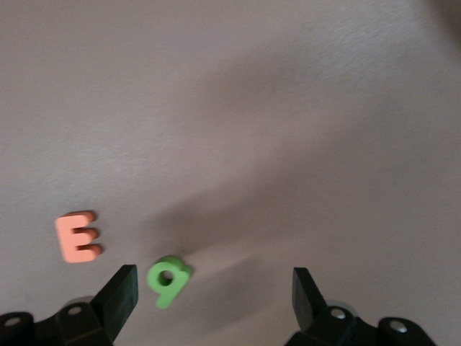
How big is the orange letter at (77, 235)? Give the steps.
Physical span ≈ 3.2 cm
Opposite edges: (73, 213), (82, 261)
Span in the image = √((82 − 73)² + (261 − 213)²) = 49 px
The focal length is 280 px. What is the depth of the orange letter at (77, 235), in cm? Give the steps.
Distance = focal length × physical span ÷ span in the image = 280 × 3.2 ÷ 49 = 18.3 cm
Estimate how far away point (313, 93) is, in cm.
16.8
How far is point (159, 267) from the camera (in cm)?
18.0
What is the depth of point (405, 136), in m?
0.173
